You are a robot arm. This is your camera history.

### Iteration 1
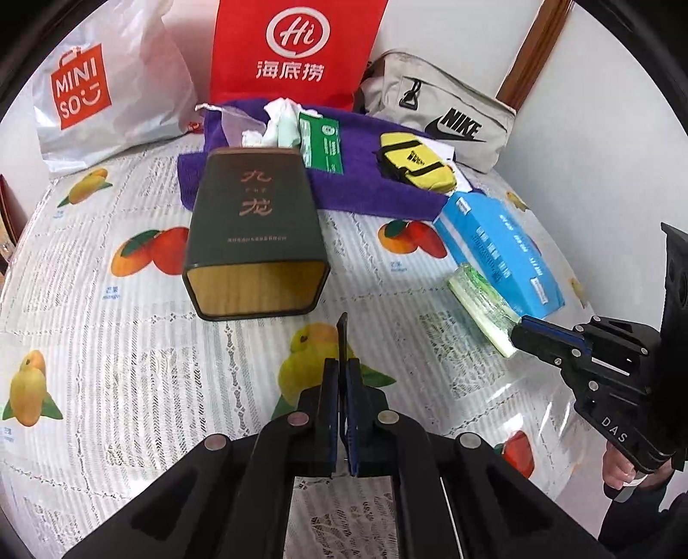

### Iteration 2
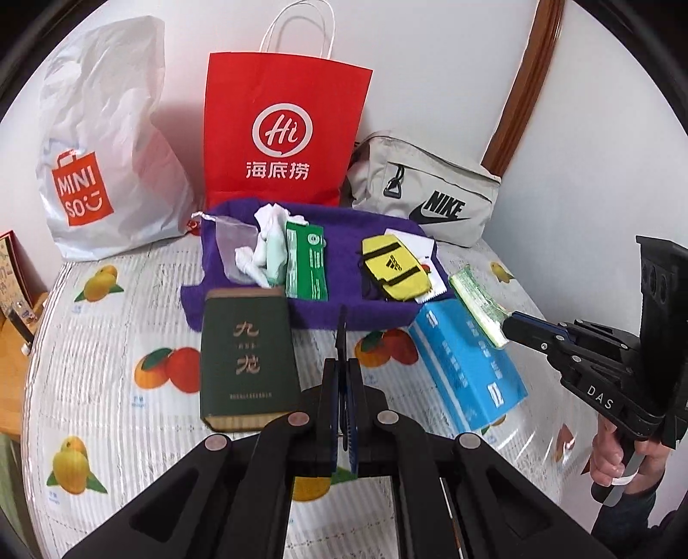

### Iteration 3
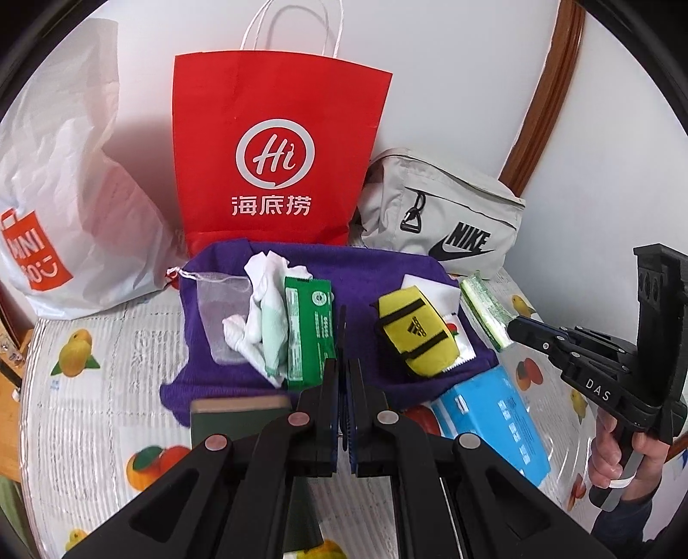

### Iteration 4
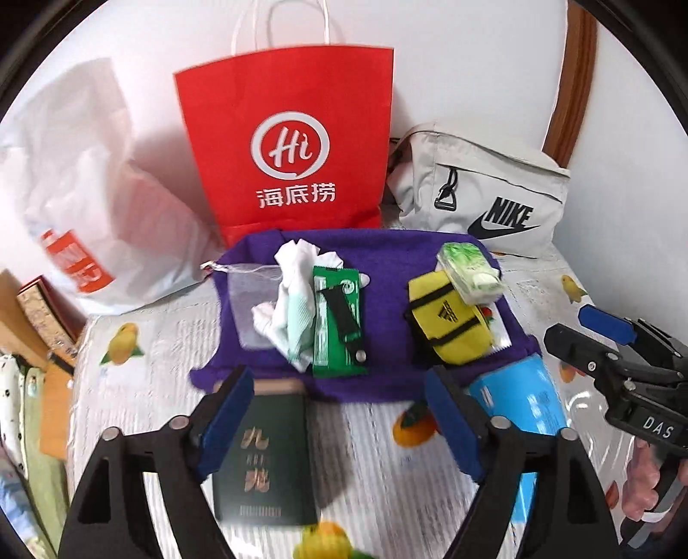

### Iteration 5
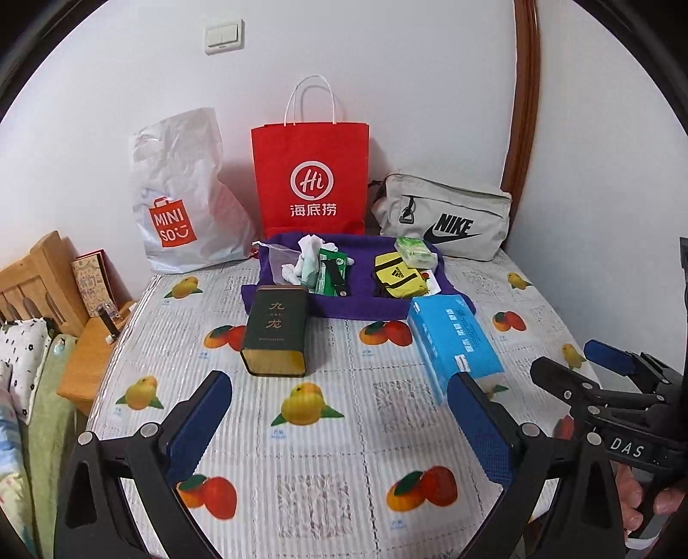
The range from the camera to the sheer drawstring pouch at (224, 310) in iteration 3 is 25 cm.
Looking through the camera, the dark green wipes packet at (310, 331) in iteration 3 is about 27 cm away.
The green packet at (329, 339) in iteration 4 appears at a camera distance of 27 cm.
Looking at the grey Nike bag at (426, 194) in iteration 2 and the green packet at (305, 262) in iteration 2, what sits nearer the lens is the green packet.
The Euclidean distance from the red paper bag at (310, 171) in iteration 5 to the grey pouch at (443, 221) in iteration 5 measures 30 cm.
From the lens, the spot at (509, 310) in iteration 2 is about 43 cm away.
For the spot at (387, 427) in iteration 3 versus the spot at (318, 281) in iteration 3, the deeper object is the spot at (318, 281) in iteration 3.
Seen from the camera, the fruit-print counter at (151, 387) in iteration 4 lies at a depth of 24 cm.
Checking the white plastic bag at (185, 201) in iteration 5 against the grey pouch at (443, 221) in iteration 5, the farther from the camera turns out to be the grey pouch.
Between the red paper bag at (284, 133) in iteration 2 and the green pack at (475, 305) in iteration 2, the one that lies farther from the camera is the red paper bag.
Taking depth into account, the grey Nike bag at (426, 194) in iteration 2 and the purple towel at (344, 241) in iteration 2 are 18 cm apart.
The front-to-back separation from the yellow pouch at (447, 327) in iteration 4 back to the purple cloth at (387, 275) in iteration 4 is 8 cm.
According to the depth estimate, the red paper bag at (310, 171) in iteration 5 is 47 cm from the camera.
